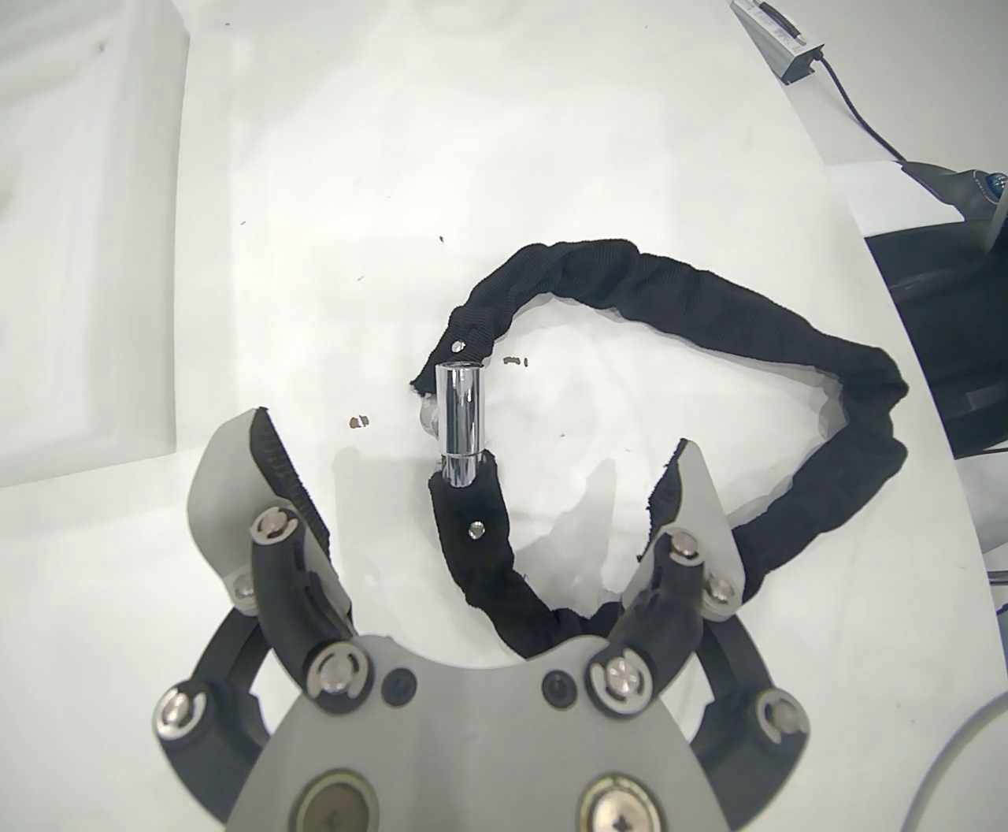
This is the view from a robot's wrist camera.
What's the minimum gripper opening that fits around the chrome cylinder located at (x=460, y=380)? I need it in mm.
roughly 17 millimeters
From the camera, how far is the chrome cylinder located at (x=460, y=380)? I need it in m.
I'd estimate 0.135 meters.
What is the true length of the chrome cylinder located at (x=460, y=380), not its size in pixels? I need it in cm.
Looks like 4.7 centimeters.
